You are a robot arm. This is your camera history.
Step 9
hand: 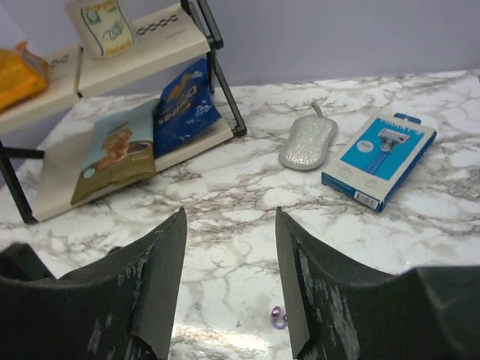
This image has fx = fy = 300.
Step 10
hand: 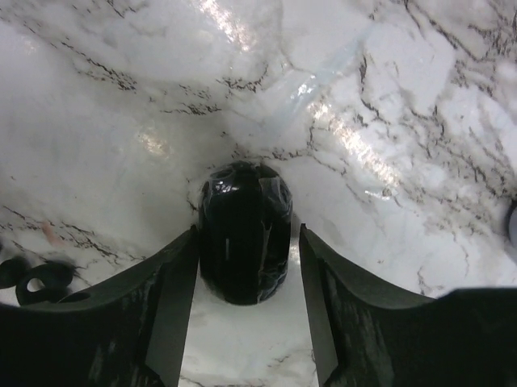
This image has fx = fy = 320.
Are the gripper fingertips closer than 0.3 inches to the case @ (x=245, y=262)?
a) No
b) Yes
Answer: a
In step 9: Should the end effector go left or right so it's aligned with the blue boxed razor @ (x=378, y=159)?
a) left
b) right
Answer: b
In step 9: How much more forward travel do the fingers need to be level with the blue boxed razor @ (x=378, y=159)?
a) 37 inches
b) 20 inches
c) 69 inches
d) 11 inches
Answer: d
